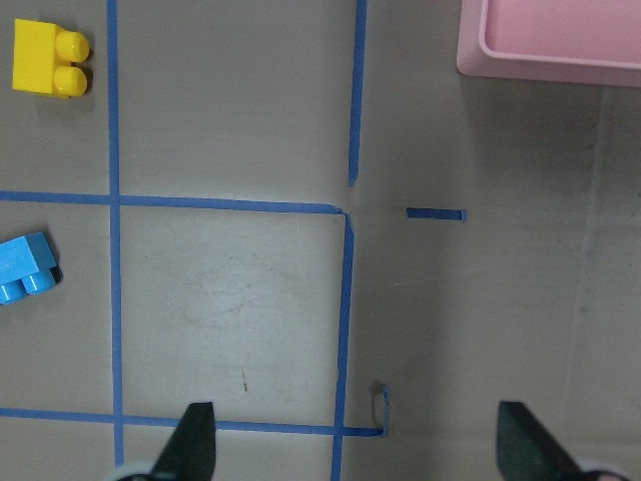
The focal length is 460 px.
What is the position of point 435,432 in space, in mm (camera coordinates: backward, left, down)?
(-498, -120, 204)

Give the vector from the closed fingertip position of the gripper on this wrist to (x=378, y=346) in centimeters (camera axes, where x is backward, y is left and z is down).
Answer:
(-32.6, -4.5, 5.1)

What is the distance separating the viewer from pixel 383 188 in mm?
464

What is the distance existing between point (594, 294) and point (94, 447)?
55.8 cm

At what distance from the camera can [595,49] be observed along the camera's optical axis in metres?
0.441

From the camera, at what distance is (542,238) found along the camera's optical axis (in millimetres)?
467

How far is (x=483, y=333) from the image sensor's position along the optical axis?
482 mm

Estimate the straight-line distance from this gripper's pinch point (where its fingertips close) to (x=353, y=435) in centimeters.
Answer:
37.3

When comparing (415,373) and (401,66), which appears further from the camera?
(415,373)

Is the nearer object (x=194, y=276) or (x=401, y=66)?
(x=401, y=66)

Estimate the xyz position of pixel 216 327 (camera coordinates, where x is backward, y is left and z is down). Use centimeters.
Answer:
(-48.8, 11.2, 8.9)

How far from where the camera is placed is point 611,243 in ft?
1.529

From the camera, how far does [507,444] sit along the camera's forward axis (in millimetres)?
137

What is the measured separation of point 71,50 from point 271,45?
18.6cm

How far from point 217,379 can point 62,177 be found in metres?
0.262

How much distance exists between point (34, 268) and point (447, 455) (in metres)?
0.466

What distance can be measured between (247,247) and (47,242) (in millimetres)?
208

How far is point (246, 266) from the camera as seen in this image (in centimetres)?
47.9

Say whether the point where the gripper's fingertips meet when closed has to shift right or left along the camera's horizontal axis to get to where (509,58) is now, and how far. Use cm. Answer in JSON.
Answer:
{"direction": "right", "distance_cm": 12.8}

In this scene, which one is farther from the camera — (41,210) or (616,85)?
(41,210)

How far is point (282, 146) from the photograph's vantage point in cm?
46.1

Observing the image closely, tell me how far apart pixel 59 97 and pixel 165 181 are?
13.2cm

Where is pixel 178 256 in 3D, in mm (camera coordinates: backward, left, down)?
(-479, 149, 14)

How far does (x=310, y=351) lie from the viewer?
48.9cm

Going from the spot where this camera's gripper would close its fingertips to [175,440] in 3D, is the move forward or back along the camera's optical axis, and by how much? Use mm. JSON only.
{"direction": "back", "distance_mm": 40}
